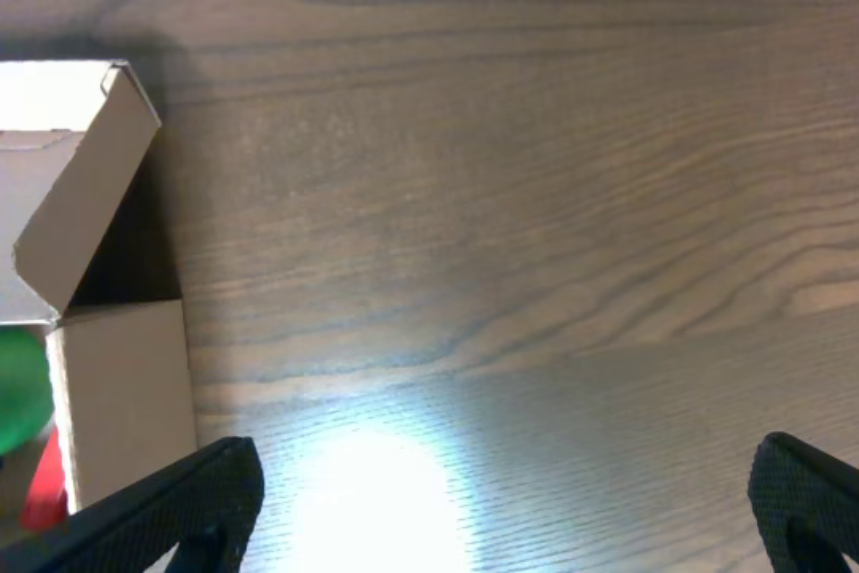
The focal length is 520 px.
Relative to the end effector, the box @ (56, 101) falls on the left.
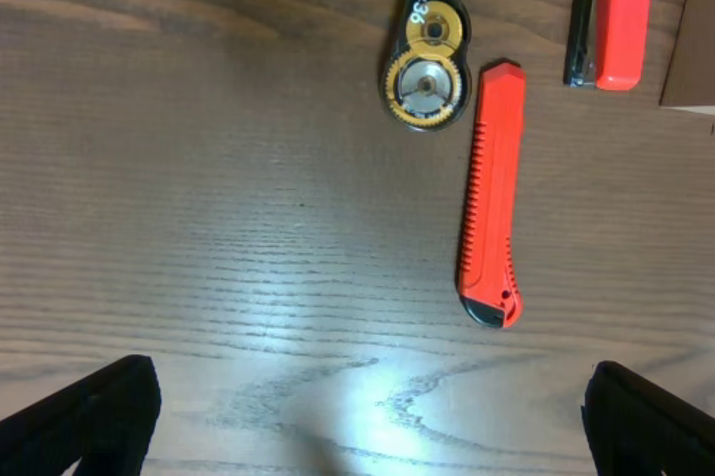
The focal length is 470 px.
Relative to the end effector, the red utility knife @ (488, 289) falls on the right.
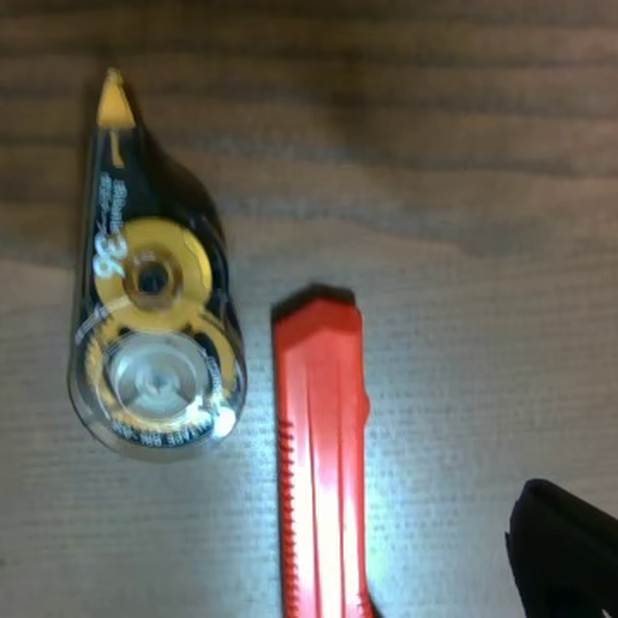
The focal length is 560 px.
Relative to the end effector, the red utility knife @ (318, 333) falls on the right.
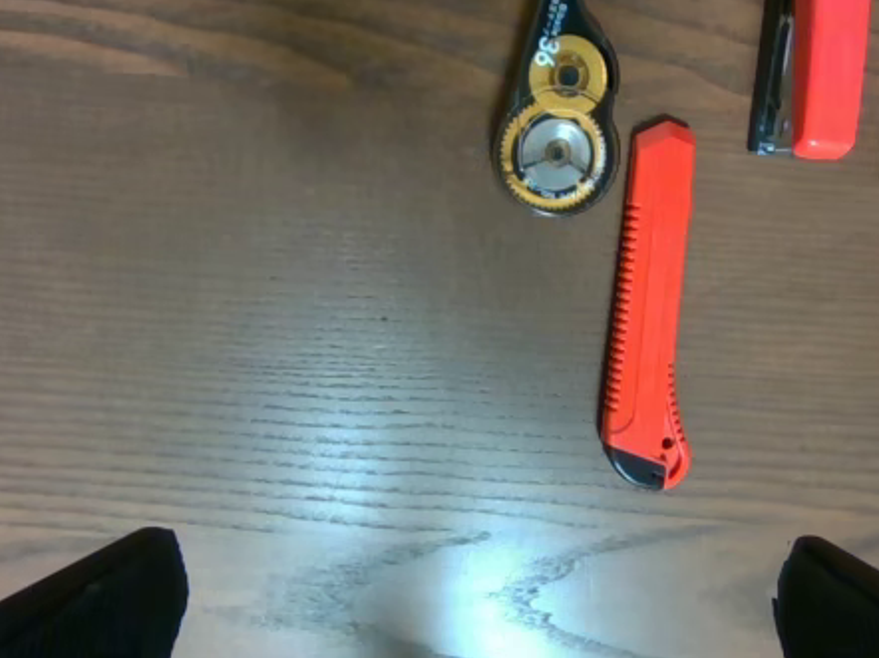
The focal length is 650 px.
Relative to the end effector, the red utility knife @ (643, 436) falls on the right.
